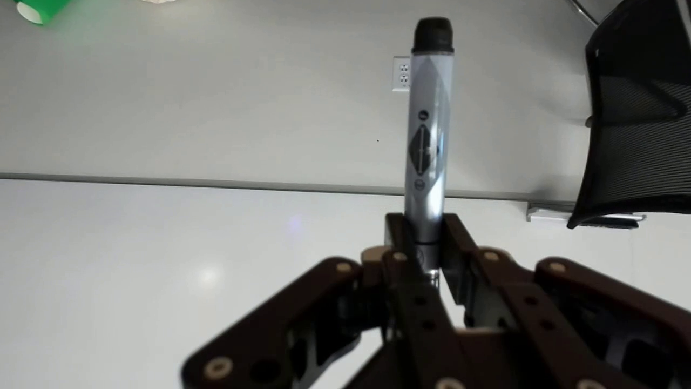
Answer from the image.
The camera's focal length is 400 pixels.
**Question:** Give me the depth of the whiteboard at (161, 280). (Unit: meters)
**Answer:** approximately 1.255 m

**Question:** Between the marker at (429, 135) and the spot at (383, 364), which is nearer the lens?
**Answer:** the spot at (383, 364)

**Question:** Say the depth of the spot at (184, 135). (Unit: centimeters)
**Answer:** approximately 129.5 cm

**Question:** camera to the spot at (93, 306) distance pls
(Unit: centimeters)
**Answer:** approximately 125.8 cm

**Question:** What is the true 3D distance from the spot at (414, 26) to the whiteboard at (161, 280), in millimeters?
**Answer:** approximately 1135 mm

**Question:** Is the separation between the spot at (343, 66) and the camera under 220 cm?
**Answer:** yep

